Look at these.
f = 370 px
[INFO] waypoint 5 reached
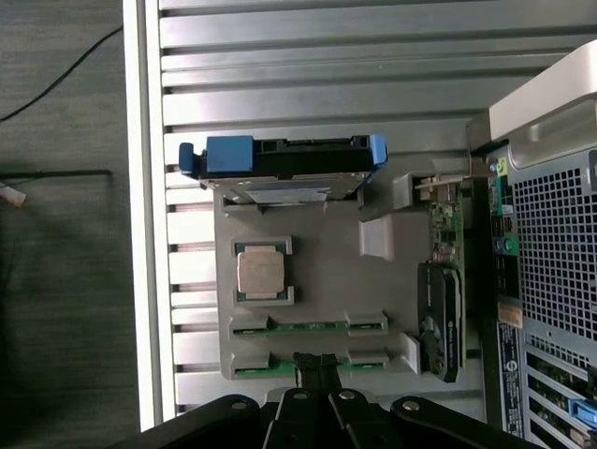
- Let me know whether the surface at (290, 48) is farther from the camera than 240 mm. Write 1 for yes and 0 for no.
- 1
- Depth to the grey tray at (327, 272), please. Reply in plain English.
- About 357 mm.
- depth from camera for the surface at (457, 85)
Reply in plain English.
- Approximately 372 mm.
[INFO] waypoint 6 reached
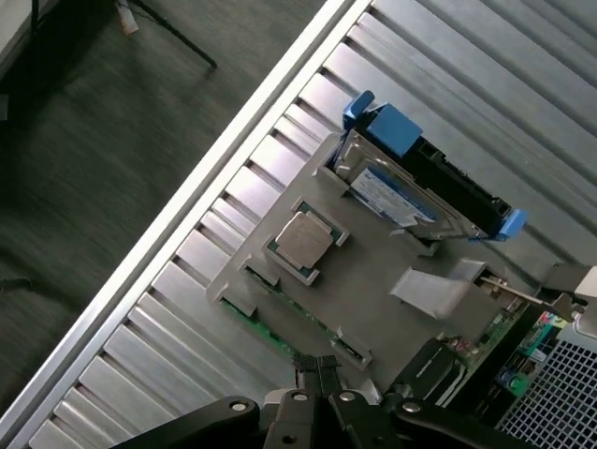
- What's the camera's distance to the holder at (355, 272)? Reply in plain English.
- That's 356 mm.
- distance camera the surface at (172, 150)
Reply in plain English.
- I'd estimate 1219 mm.
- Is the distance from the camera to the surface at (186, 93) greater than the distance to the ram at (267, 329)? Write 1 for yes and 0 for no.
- 1
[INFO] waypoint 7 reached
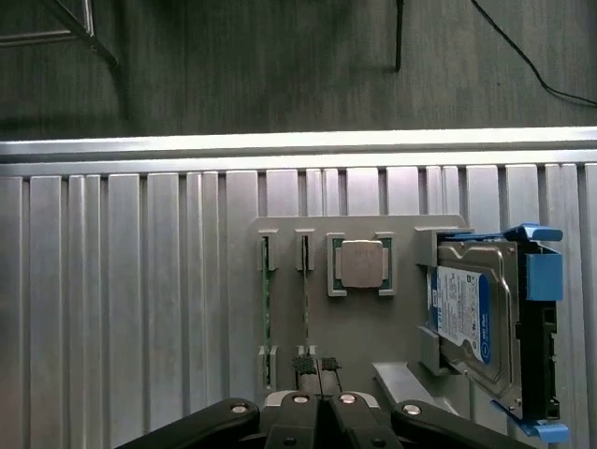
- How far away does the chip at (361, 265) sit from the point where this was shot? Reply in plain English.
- Maybe 341 mm.
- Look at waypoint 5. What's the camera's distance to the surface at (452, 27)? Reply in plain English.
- Its depth is about 375 mm.
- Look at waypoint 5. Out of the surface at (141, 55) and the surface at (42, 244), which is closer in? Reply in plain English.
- The nearer one is the surface at (141, 55).
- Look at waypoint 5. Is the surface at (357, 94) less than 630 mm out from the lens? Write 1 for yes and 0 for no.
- 1
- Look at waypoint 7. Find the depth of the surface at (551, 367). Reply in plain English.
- That's 205 mm.
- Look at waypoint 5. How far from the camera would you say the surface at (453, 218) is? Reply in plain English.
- About 290 mm.
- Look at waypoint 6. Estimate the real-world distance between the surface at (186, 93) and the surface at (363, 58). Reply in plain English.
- About 1002 mm, straight-line.
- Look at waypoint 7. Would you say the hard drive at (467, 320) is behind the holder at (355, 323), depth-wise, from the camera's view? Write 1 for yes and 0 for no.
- 0
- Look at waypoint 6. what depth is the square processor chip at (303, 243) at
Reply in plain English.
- Depth: 343 mm.
